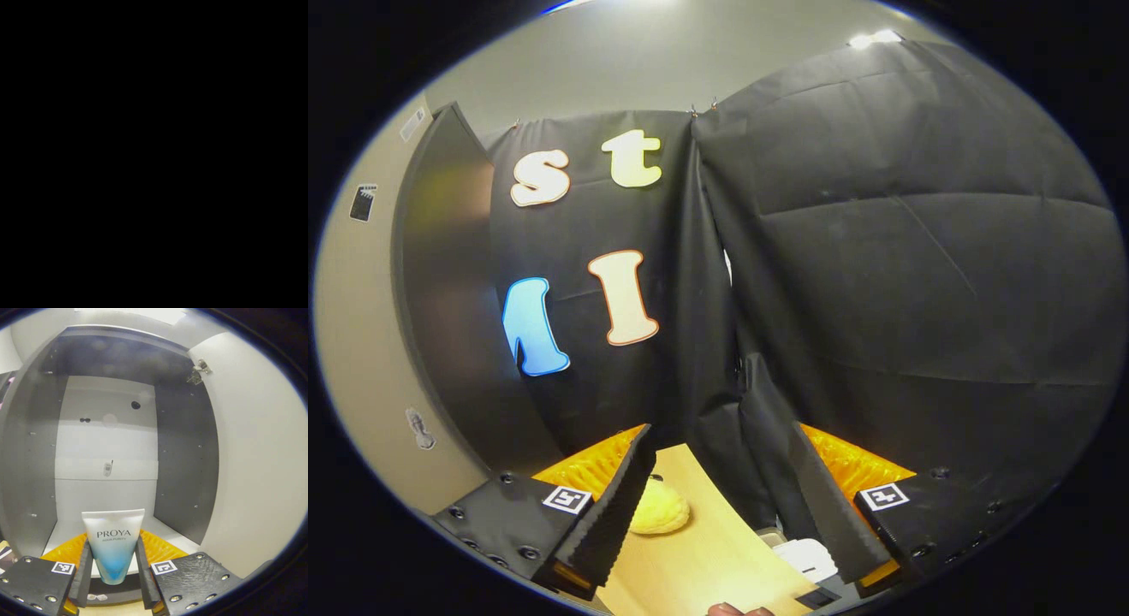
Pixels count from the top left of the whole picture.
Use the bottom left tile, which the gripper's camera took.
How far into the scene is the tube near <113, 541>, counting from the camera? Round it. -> 10 centimeters
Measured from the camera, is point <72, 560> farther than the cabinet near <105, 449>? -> no
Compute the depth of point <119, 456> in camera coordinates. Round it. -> 38 centimeters
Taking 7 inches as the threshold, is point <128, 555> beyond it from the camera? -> no
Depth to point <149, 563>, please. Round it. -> 7 centimeters
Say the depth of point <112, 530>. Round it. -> 10 centimeters
